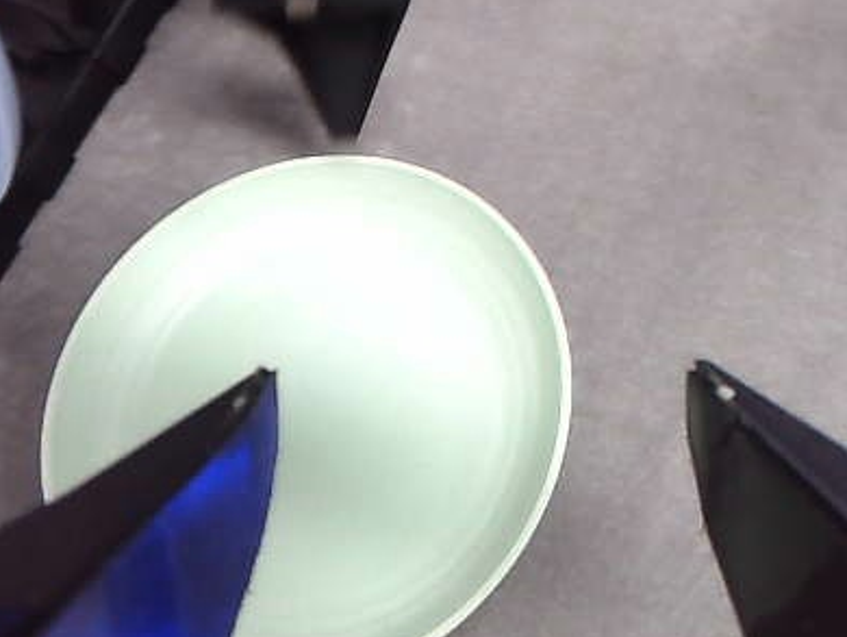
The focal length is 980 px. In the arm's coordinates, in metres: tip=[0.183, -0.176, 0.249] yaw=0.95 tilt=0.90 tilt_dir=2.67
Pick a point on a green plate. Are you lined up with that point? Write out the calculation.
Green plate: at (315, 416)
Going straight down, the gripper lands at: (620, 632)
Gap right in the picture ≈ -0.114 m
Gap up in the picture ≈ 0.081 m
Picture right, in the arm's axes = (cos(yaw), sin(yaw)) = (cos(0.95), sin(0.95)) = (0.582, 0.813)
Picture up, in the arm's axes = (-sin(yaw), cos(yaw)) = (-0.813, 0.582)
Move = gap right × picture right + gap up × picture up = -0.114 × (0.582, 0.813) + 0.081 × (-0.813, 0.582) = (-0.132, -0.046) m
Goal = tip + move = (0.183, -0.176) + (-0.132, -0.046) = (0.051, -0.222) m
Distance to move = √((-0.132)² + (-0.046)²) = 0.140 m
Lined up (within 0.02 m)? 0.140 ≥ 0.02, so no
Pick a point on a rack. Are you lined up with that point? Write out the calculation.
Rack: at (57, 46)
Going straight down, the gripper lands at: (620, 632)
Gap right in the picture ≈ -0.246 m
Gap up in the picture ≈ 0.259 m
Picture right, in the arm's axes = (cos(yaw), sin(yaw)) = (cos(0.95), sin(0.95)) = (0.582, 0.813)
Picture up, in the arm's axes = (-sin(yaw), cos(yaw)) = (-0.813, 0.582)
Move = gap right × picture right + gap up × picture up = -0.246 × (0.582, 0.813) + 0.259 × (-0.813, 0.582) = (-0.354, -0.049) m
Goal = tip + move = (0.183, -0.176) + (-0.354, -0.049) = (-0.171, -0.225) m
Distance to move = √((-0.354)² + (-0.049)²) = 0.357 m
Lined up (within 0.02 m)? 0.357 ≥ 0.02, so no
